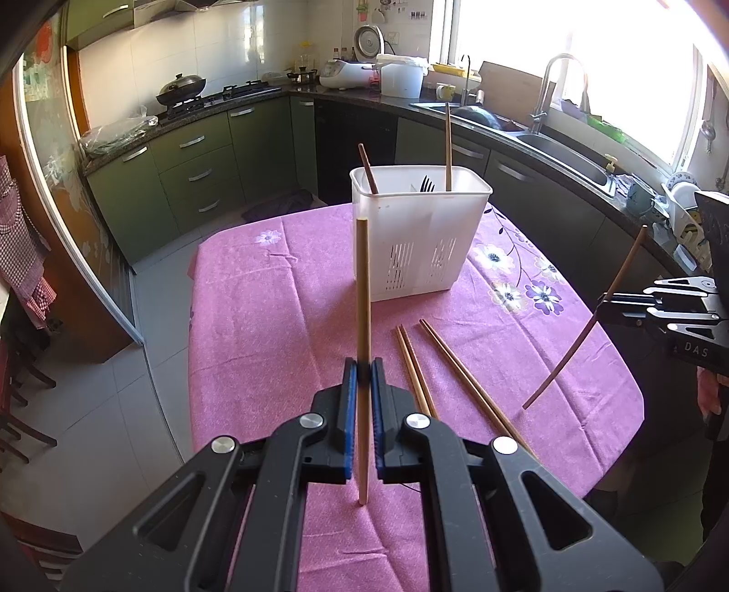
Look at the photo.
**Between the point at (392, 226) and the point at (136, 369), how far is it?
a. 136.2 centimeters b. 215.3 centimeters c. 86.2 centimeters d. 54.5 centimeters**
a

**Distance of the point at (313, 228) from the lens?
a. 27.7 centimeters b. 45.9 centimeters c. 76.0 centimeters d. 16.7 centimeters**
b

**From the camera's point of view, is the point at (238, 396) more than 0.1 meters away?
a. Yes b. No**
a

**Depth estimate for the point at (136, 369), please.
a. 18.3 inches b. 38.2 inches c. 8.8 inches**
b

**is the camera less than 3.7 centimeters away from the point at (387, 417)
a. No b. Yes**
a

